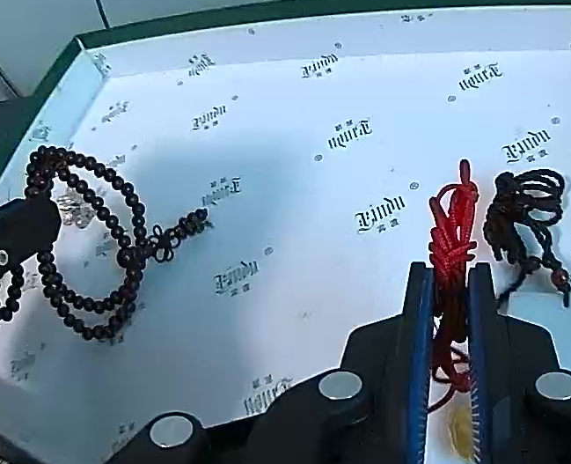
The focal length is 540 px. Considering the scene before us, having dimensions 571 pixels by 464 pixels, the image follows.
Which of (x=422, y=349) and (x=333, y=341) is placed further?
(x=333, y=341)

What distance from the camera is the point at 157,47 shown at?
28.4 cm

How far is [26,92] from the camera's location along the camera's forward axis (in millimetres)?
432

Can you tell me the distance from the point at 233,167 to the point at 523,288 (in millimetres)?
132

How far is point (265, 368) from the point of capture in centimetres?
18.2

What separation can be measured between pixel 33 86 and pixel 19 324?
257 millimetres

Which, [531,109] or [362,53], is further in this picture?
[362,53]

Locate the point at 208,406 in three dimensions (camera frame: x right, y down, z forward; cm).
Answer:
(-3.0, 6.1, 18.4)

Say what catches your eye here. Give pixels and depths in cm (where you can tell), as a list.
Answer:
- red cord [450, 222]
- dark red bead necklace [97, 275]
- black cord necklace [526, 210]
- shallow green-rimmed box [362, 7]: 21.8 cm

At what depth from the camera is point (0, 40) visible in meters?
0.381

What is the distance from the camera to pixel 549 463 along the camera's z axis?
0.212ft

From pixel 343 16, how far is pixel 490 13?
0.065 meters

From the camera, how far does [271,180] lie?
22.4 centimetres

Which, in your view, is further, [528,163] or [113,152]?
[113,152]

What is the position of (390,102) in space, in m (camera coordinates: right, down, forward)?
(0.043, -0.054, 0.220)

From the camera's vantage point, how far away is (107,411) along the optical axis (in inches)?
7.83

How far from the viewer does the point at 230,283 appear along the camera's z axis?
0.205m

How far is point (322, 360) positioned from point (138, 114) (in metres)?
0.178
